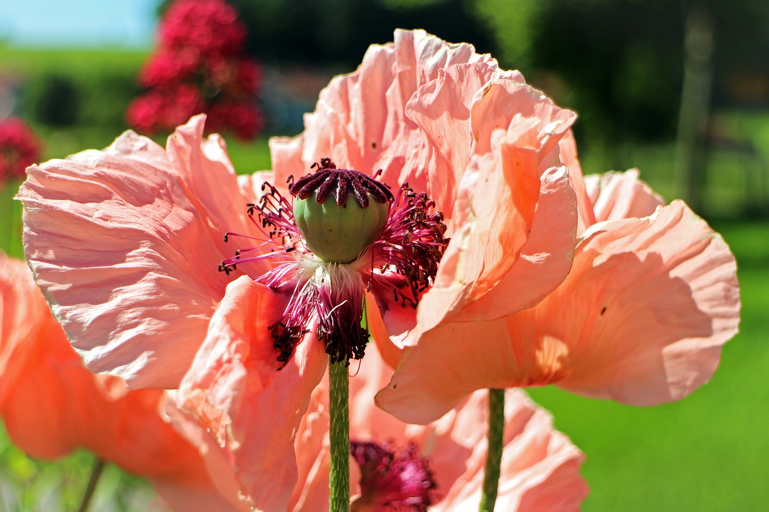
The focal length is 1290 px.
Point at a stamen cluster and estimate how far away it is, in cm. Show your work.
Position in the image: (340, 280)
Opposite edges: (221, 271), (442, 223)
Apparent size = √((442 - 221)² + (271 - 223)²) = 226 px
True size ≈ 5.3 cm
Distance = focal length × true size / apparent size = 1290 × 5.3 / 226 = 30.3 cm
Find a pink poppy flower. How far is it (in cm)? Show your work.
Position in the image: (283, 296)
Opposite edges: (65, 326), (557, 153)
Apparent size = √((557 - 65)² + (326 - 153)²) = 522 px
True size ≈ 11.8 cm
Distance = focal length × true size / apparent size = 1290 × 11.8 / 522 = 29.2 cm
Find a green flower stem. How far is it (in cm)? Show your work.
Position in the image: (494, 449)
Opposite edges: (488, 511), (498, 389)
Apparent size = √((498 - 488)² + (511 - 389)²) = 122 px
True size ≈ 3.0 cm
Distance = focal length × true size / apparent size = 1290 × 3.0 / 122 = 31.7 cm
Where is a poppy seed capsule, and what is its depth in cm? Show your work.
Position in the image: (338, 213)
Opposite edges: (312, 167), (364, 246)
Apparent size = √((364 - 312)² + (246 - 167)²) = 95 px
True size ≈ 2.2 cm
Distance = focal length × true size / apparent size = 1290 × 2.2 / 95 = 29.9 cm
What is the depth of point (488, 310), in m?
0.28
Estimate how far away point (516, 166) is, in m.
0.27
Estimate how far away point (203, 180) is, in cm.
32.5
